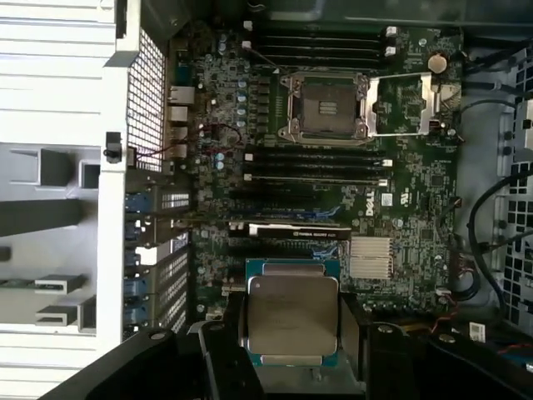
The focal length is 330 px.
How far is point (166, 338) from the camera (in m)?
0.099
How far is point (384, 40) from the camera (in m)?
0.340
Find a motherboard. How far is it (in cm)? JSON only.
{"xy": [328, 160], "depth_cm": 35.2}
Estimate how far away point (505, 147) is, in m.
0.368
